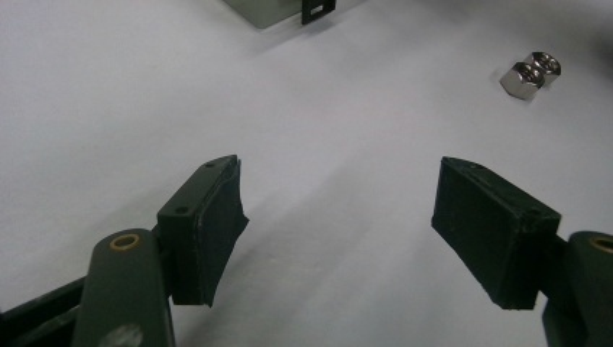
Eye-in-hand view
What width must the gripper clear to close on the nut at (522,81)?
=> 24 millimeters
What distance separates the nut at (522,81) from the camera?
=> 193 millimeters
